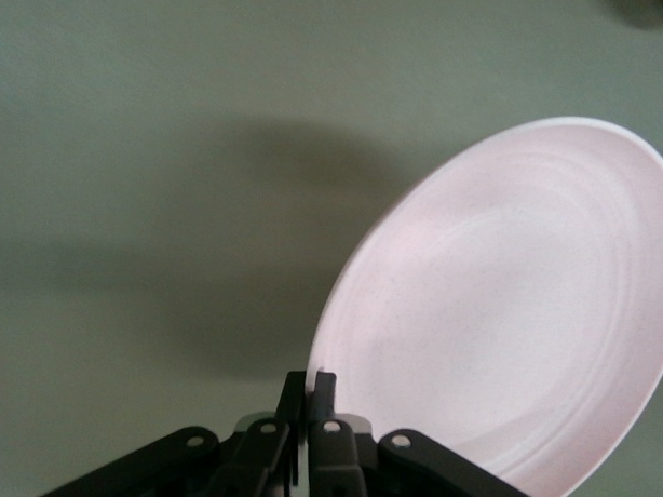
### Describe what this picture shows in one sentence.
A black gripper holds a pale pink plate by its rim above a plain grey-green surface with a shadow on it.

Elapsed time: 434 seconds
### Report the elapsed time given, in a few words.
434 seconds

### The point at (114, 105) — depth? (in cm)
25.9

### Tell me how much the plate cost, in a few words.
Can't tell from the photo.

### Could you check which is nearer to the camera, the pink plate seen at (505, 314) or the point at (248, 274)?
pink plate seen at (505, 314)

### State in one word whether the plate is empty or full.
Empty

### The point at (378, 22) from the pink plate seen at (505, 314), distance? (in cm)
20.1

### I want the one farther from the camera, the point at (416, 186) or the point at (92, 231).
point at (92, 231)

